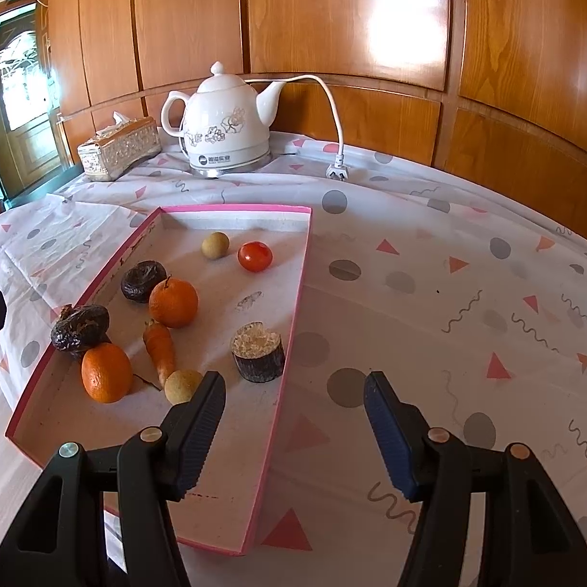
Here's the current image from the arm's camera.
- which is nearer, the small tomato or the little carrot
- The little carrot
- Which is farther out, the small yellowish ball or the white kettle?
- The white kettle
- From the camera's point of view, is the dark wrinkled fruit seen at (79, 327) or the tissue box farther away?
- The tissue box
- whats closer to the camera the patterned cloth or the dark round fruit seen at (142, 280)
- The dark round fruit
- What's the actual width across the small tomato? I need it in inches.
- 1.3 inches
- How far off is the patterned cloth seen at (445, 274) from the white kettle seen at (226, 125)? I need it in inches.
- 14.8 inches
